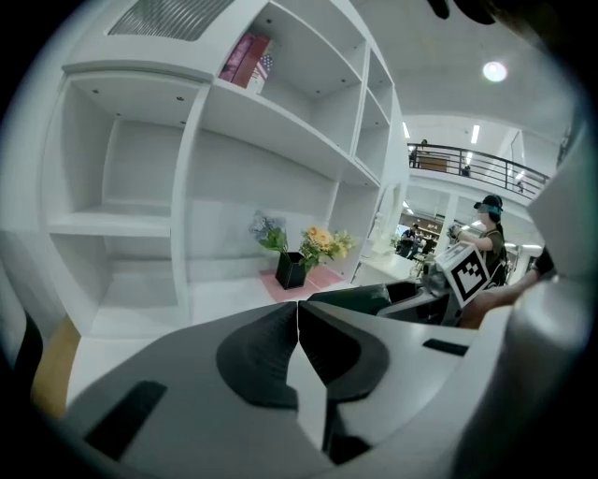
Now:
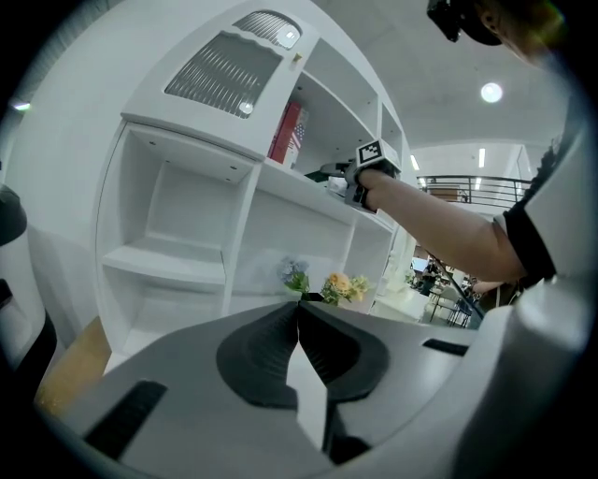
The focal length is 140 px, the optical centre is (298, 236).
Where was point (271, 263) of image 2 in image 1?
[243, 221]
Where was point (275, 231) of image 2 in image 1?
[245, 183]
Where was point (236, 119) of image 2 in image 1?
[183, 42]
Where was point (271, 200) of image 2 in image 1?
[240, 147]
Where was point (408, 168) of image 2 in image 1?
[398, 129]
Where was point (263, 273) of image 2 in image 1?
[235, 233]
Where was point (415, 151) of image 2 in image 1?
[406, 117]
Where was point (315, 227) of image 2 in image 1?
[293, 180]
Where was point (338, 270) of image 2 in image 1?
[319, 226]
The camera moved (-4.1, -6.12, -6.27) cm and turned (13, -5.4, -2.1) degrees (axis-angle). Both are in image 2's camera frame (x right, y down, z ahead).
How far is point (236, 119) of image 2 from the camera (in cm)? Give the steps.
In image 1: (183, 42)
Lens distortion: too large to triangulate
Estimated depth ~ 20.4 cm
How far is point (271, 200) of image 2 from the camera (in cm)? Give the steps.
In image 1: (240, 147)
Lens distortion: too large to triangulate
Estimated depth ~ 54.4 cm
